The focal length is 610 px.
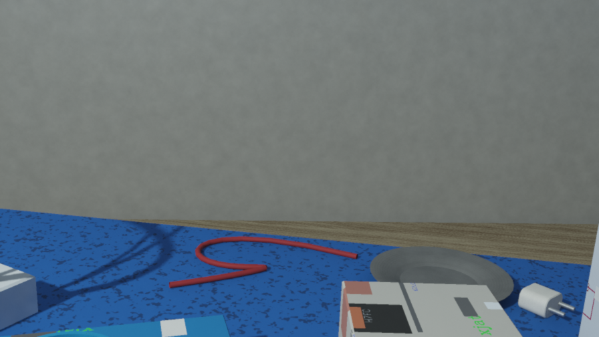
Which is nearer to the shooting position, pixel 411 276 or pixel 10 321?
pixel 10 321

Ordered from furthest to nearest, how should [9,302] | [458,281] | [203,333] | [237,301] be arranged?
[458,281] → [237,301] → [9,302] → [203,333]

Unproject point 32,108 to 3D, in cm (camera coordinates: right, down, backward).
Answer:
(-113.0, -25.3, -258.3)

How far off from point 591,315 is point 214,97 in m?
2.293

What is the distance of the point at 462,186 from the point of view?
2837mm

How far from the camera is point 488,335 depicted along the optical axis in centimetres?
23.1

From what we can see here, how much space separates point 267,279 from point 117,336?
0.218 meters

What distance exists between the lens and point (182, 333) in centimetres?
45.1

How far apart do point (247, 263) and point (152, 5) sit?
6.787 feet

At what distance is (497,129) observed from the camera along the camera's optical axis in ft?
9.116

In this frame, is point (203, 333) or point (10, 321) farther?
point (10, 321)

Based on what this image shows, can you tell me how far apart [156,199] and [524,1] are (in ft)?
5.996

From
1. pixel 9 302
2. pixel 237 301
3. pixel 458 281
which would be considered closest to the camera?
pixel 9 302

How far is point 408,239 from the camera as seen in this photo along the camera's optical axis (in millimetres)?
2646

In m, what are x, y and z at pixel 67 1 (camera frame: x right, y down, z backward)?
(-0.944, -0.678, -2.483)

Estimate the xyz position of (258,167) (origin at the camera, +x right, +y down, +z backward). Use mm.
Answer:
(-184, -4, -2732)

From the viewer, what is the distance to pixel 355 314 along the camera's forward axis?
0.797 ft

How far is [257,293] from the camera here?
608mm

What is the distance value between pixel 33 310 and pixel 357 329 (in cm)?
41.2

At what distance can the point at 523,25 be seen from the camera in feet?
8.740

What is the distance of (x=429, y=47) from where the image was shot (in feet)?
8.708

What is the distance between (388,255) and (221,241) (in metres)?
0.197
